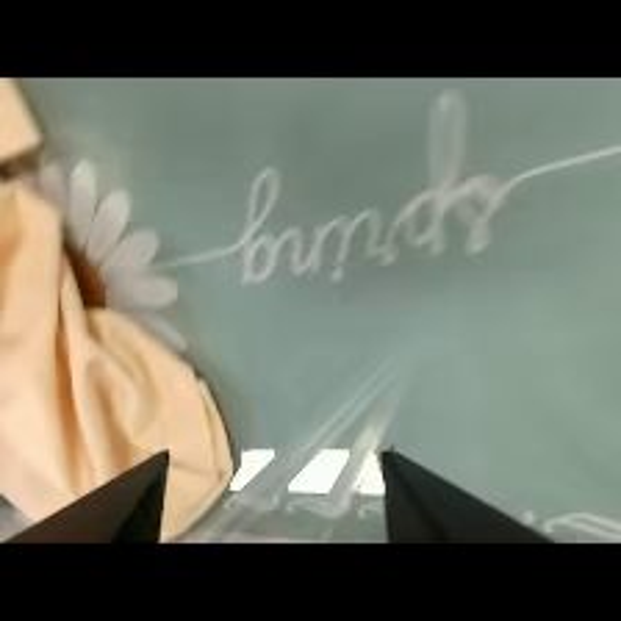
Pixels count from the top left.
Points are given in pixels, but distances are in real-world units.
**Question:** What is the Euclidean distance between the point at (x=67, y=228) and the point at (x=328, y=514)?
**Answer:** 17.0 cm

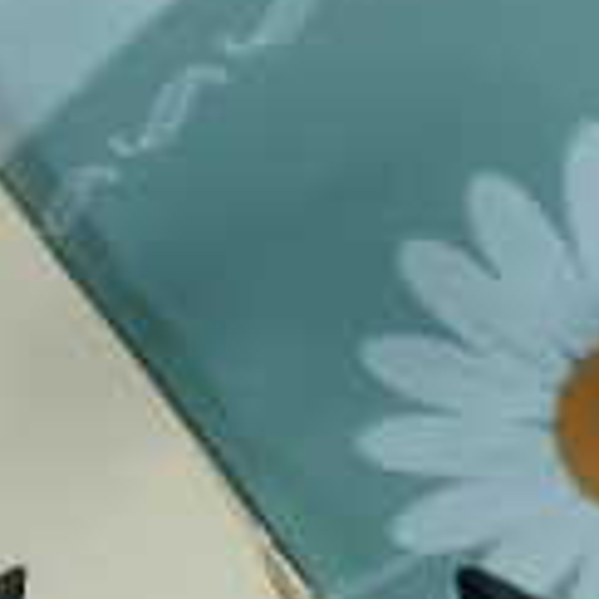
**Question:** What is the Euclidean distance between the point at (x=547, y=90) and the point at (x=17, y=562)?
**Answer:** 18.8 cm

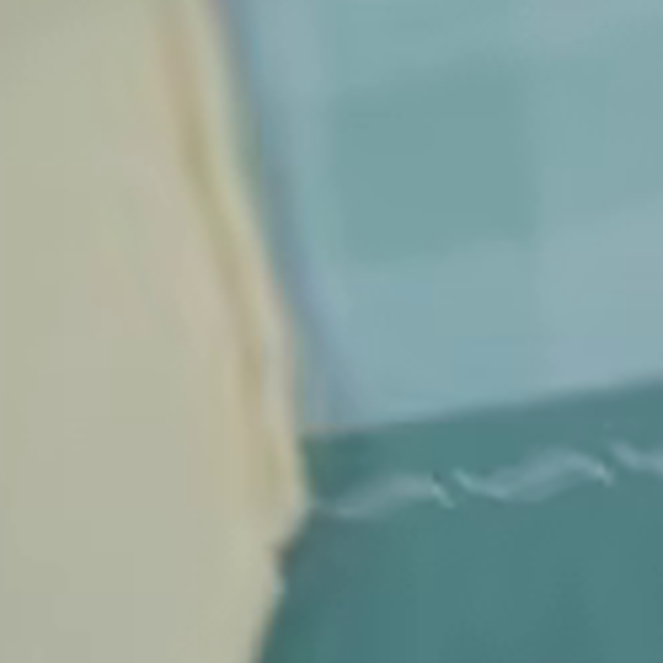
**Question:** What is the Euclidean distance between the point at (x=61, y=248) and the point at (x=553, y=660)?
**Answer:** 16.2 cm

